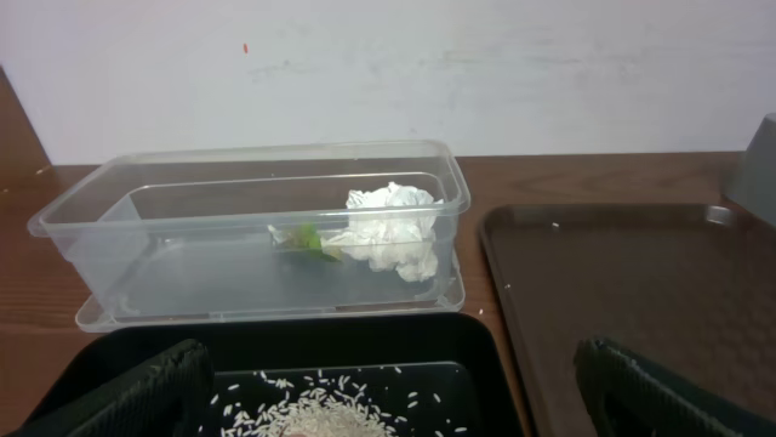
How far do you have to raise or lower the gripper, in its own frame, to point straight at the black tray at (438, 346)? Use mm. down by 134 mm
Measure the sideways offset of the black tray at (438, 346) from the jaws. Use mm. right by 34 mm
